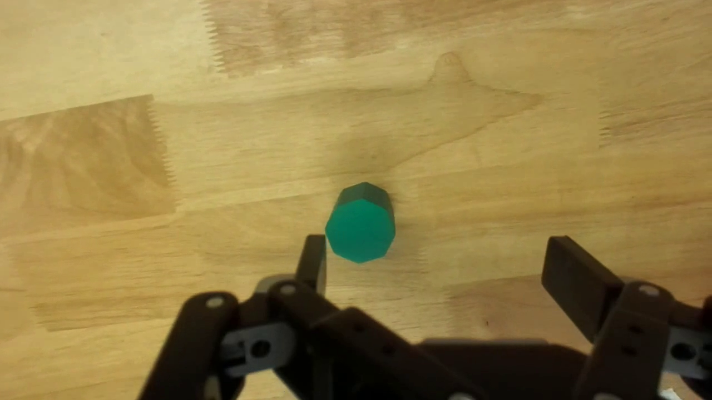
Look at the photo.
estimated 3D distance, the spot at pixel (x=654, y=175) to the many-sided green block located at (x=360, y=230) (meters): 0.18
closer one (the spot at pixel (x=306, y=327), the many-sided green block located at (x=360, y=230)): spot at pixel (x=306, y=327)
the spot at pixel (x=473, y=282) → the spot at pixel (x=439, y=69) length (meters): 0.14
